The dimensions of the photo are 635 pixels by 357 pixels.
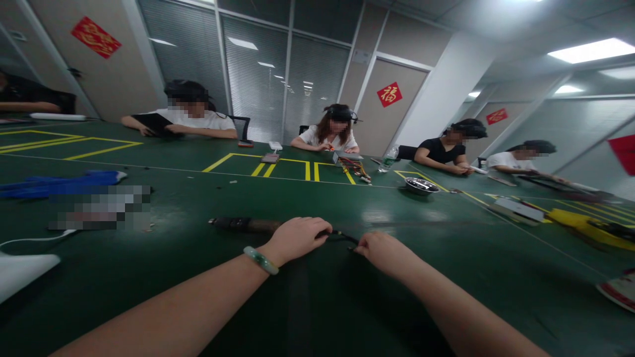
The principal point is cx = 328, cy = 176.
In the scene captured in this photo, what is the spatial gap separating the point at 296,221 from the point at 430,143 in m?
1.494

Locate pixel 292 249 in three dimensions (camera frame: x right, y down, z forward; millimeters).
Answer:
(-64, 172, 273)

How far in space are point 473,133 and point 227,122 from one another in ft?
6.139

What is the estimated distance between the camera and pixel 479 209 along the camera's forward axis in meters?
0.707

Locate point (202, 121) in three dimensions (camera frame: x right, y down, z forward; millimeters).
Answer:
(-909, -531, 1103)

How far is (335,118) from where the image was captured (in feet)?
3.447

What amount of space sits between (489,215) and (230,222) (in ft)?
3.305

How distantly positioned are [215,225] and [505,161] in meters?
2.794

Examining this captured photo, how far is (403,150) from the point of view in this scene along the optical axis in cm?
244.2

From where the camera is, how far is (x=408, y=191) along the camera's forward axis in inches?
29.00

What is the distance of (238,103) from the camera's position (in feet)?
8.922

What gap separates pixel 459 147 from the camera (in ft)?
4.551

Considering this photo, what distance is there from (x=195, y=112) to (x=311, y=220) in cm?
135.9

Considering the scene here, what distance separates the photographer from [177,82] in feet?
3.064

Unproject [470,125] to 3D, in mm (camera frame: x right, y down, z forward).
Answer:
(1081, -527, 1165)

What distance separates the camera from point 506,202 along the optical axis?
0.735 meters

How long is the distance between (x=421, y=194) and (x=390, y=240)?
1.818 ft

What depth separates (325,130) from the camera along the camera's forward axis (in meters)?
1.114
